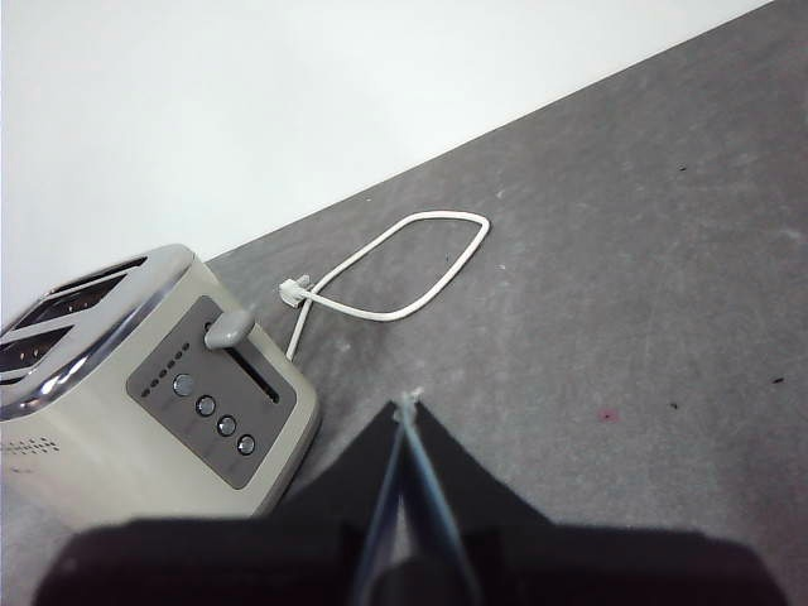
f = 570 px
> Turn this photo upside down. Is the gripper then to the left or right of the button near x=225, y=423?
Left.
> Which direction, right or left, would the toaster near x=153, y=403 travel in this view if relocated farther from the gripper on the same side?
Left.
